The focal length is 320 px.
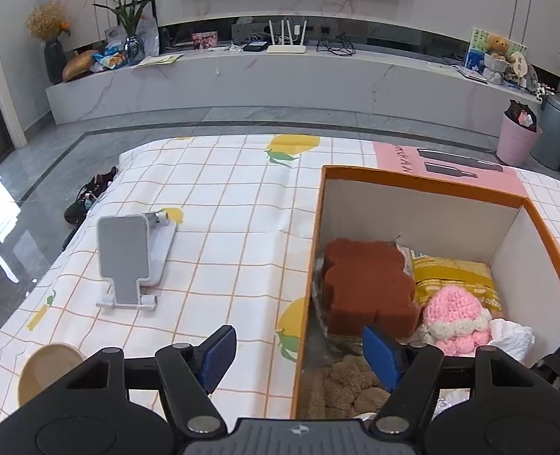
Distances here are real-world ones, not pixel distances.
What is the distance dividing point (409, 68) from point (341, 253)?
1.467 m

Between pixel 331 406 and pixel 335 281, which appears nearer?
pixel 331 406

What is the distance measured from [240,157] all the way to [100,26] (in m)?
1.923

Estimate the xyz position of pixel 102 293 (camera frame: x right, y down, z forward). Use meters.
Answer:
(-0.193, 0.067, 0.304)

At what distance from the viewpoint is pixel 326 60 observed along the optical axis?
4.585 feet

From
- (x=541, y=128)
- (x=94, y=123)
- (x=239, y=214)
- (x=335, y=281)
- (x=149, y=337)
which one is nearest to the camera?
(x=335, y=281)

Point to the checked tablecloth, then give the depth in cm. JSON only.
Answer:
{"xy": [234, 209], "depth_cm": 39.3}

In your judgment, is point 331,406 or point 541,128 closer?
point 331,406

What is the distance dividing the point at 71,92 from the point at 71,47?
0.395 m

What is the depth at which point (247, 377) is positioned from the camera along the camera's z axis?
0.790ft

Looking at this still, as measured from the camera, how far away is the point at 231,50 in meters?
1.516

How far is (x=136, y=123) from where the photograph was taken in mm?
1592

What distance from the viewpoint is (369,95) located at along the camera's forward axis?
1482 mm

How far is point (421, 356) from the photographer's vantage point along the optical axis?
85 mm

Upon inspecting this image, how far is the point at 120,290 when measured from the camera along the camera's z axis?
0.951ft

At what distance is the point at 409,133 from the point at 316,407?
59.01 inches

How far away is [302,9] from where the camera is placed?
142.7cm

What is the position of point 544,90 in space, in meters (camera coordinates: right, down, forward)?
(1.513, -0.856, 1.267)
